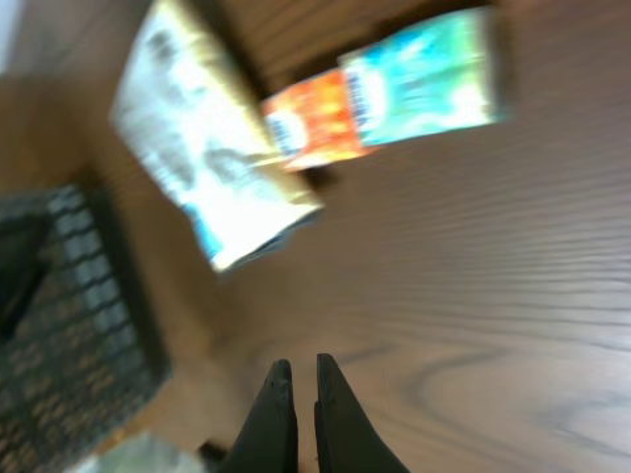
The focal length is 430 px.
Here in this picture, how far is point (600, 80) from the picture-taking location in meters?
0.19

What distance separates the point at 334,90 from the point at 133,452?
3.273 feet

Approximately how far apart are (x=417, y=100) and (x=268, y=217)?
0.14m

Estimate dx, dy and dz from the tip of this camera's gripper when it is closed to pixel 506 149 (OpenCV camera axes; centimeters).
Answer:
(10.4, -7.9, 12.9)

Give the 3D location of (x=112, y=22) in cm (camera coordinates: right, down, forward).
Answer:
(-22.3, -23.5, 45.2)

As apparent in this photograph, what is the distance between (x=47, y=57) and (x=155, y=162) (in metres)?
0.45

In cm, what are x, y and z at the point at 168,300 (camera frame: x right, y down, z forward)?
(-20.7, 9.0, 59.0)

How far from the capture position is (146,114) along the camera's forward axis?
321 mm

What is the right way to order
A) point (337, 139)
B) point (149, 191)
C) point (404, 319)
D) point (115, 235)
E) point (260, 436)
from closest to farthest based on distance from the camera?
point (260, 436), point (337, 139), point (404, 319), point (149, 191), point (115, 235)

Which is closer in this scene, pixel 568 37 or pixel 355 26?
pixel 568 37

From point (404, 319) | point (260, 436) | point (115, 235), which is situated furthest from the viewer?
point (115, 235)

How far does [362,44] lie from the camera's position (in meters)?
0.26

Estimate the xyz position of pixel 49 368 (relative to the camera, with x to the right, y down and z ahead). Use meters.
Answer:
(-0.346, 0.172, 0.532)

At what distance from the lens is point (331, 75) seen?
244 millimetres

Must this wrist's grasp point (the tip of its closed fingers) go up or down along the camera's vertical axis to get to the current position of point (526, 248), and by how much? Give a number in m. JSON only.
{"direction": "up", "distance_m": 0.028}

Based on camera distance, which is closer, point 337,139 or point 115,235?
point 337,139

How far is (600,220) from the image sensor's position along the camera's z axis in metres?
0.21

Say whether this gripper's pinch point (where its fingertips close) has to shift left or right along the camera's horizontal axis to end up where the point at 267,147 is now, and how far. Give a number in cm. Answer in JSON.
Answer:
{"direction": "left", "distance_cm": 2.9}

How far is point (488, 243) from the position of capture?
247 mm

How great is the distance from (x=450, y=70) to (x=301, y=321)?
258mm

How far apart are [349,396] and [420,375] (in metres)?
0.26

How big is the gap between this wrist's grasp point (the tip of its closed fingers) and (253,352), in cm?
39.8

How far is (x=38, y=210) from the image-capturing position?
0.54 metres

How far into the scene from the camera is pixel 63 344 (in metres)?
0.55

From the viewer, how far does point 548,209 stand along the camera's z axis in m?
0.22

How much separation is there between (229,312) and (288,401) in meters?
0.42

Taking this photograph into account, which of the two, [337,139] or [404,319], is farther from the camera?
[404,319]
